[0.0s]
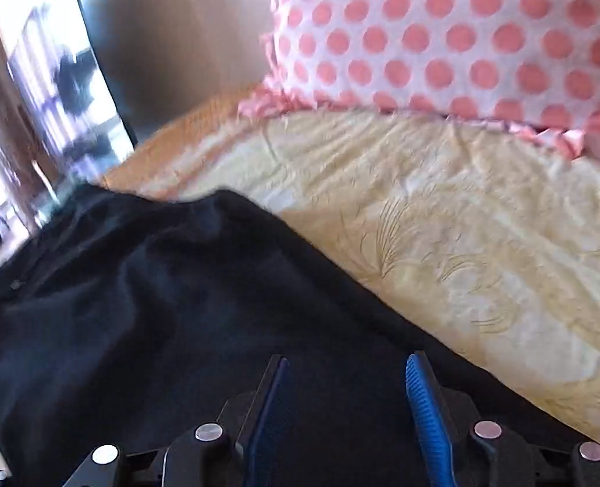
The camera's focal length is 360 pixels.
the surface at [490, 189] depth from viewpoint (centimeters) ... 24.2
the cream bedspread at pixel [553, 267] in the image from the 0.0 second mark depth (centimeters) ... 17.9
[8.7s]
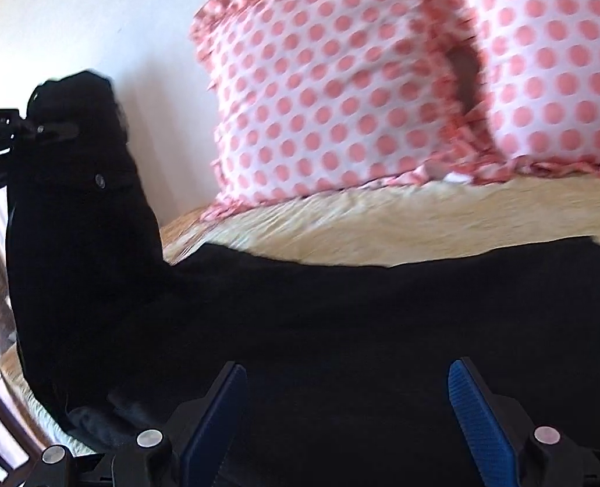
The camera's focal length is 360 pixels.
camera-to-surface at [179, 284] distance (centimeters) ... 33.0
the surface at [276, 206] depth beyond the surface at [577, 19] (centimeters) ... 31.1
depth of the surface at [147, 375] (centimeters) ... 22.4
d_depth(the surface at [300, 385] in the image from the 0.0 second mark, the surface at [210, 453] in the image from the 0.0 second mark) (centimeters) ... 9.2
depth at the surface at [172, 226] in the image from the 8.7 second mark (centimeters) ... 74.5
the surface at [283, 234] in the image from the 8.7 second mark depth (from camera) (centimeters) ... 43.5
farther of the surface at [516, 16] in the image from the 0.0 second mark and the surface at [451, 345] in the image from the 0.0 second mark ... surface at [516, 16] in the image from the 0.0 second mark
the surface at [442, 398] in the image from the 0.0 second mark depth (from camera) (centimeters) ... 8.3
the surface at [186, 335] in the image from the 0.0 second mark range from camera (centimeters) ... 20.6
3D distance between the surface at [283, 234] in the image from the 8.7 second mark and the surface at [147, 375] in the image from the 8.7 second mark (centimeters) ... 25.0
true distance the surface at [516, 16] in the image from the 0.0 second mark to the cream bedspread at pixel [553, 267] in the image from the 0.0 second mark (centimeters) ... 21.6
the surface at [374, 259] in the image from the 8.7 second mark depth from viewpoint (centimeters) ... 30.2
